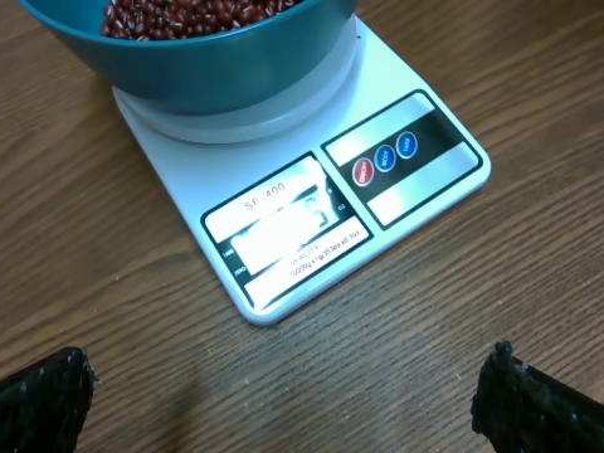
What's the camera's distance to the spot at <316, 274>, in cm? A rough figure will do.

20

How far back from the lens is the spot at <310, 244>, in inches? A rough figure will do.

8

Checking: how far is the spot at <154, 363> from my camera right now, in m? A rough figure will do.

0.20

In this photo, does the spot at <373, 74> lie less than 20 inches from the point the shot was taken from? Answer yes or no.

Yes

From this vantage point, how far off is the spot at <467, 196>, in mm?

226

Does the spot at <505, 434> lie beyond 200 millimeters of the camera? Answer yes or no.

No

